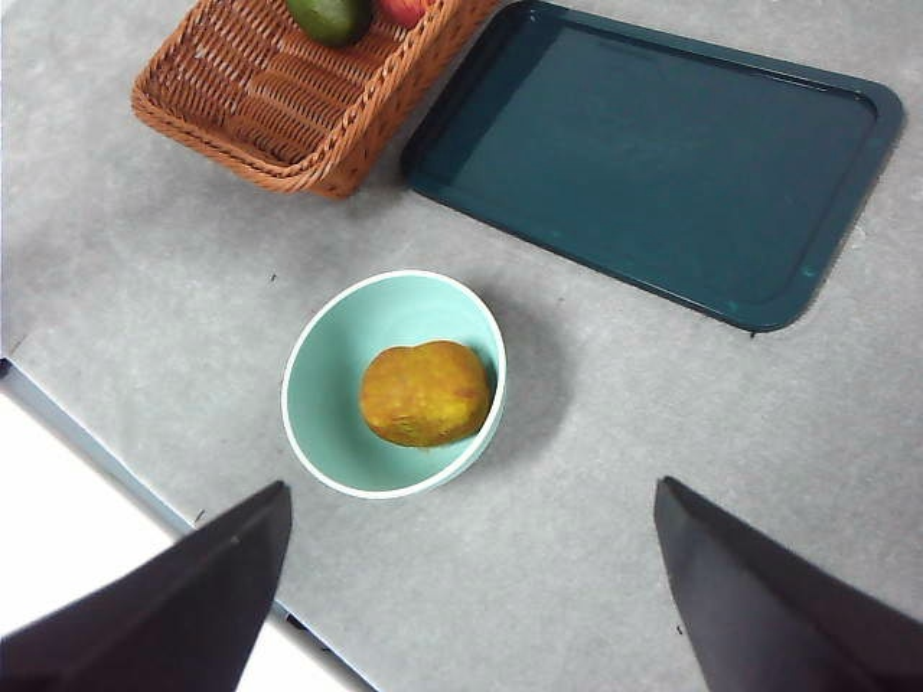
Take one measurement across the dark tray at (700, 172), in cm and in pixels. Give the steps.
Physical size ~ 26.9 cm
Edge pixels: (462, 66), (850, 222)
Size in pixels = sqrt((850 - 462)**2 + (222 - 66)**2) = 418 px
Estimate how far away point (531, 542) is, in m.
0.333
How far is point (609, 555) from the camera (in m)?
0.321
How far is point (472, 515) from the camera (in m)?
0.347
